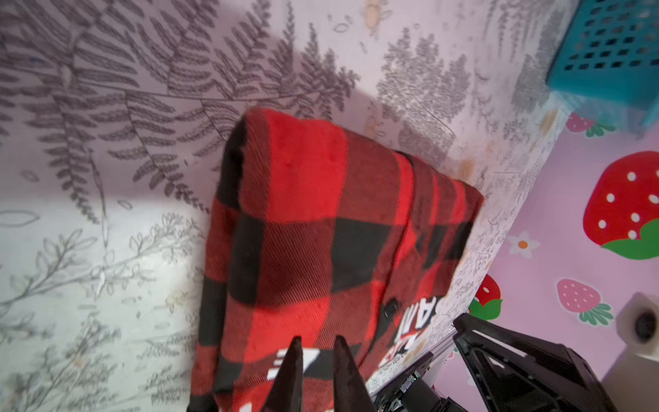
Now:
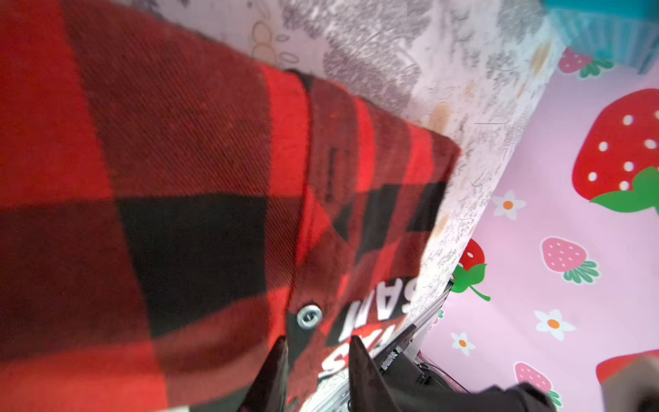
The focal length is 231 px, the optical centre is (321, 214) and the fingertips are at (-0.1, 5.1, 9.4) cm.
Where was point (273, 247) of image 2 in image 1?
[384, 255]
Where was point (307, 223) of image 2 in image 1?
[404, 242]
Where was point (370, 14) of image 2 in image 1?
[428, 106]
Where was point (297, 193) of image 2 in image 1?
[404, 223]
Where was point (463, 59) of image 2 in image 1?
[486, 127]
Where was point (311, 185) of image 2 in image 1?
[410, 219]
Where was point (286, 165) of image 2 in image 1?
[402, 207]
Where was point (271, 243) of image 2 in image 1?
[384, 253]
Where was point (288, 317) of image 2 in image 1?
[381, 305]
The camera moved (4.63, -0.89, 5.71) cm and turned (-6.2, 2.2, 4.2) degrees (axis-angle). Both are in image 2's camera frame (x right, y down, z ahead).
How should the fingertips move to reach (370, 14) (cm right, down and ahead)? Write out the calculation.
Same point in image 1: (428, 106)
Lens distortion: small
Without the rotation = (428, 106) rotated by (6.2, -2.2, -4.2) degrees = (414, 68)
Parallax in y = 68 - 14 = 54 px
Pixels from centre = 68 - 214 = -146 px
Depth = (focal length * move down - pixels from centre * move ahead) / parallax = (231 * (-0.89) - (-146) * 5.71) / 54 = (-205.59 - (-833.66)) / 54 = 628.07 / 54 = 11.6 cm
Right of the camera ~ 2.5 cm
Down from the camera ~ -9.4 cm
From the fingertips = (right, down, depth) - fingertips = (2.5, -9.4, 11.6) - (-0.1, 5.1, 9.4) = (2.6, -14.5, 2.2) cm
Is that point where the fingertips would close? no
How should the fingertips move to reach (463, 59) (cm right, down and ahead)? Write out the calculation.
Same point in image 1: (486, 127)
Lens distortion: small, but non-square pixels can throw off triangulation
Estimated depth ~ 19.5 cm
Right of the camera ~ 12.1 cm
Down from the camera ~ -12.3 cm
From the fingertips = (right, down, depth) - fingertips = (12.1, -12.3, 19.5) - (-0.1, 5.1, 9.4) = (12.2, -17.4, 10.1) cm
Is that point where the fingertips would close? no
